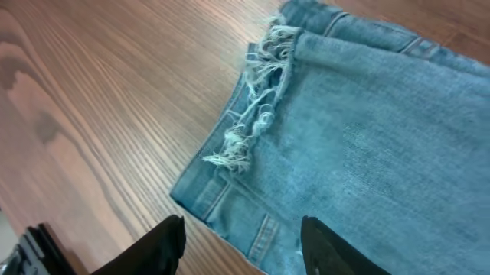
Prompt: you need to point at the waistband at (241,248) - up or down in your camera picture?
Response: Down.

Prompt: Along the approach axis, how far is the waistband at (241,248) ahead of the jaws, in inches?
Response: 3.7 inches.

